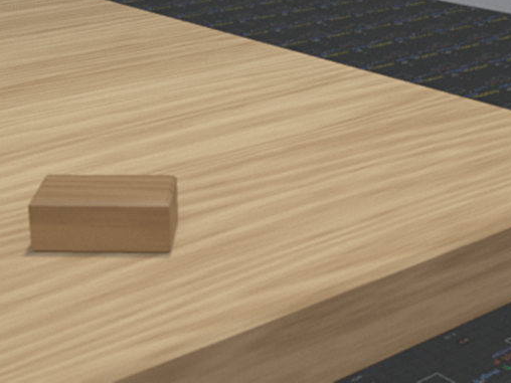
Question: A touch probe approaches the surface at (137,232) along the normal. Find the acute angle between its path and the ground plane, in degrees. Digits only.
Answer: 0

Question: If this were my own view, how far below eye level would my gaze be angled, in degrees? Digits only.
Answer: 21

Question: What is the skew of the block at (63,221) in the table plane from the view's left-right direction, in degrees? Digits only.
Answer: 1

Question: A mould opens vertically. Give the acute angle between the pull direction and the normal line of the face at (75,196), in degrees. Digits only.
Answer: 1

